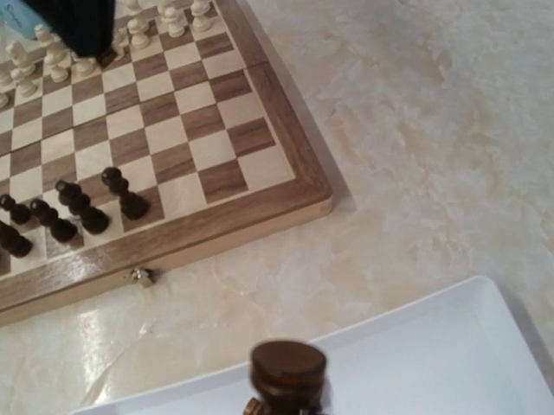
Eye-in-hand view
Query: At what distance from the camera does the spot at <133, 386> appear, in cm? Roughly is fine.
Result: 27
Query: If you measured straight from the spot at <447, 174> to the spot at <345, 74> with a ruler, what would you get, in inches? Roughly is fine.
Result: 5
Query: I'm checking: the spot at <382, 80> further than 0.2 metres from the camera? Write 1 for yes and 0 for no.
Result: 1
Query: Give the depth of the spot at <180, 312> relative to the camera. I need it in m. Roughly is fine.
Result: 0.29
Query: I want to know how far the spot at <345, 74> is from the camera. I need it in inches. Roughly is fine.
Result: 15
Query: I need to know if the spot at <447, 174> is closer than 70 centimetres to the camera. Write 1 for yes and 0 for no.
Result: 1
